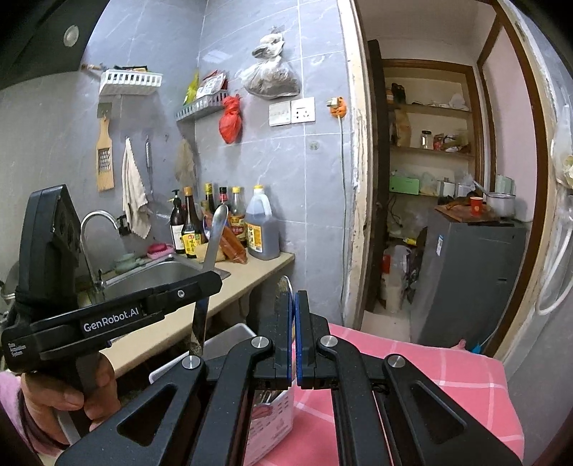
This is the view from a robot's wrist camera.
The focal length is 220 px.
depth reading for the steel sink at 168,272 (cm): 77
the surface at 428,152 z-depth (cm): 148
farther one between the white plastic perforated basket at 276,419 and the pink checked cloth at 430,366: pink checked cloth
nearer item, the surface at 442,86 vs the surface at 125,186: surface at 125,186
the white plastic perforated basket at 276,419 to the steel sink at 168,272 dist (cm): 76
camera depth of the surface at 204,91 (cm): 67
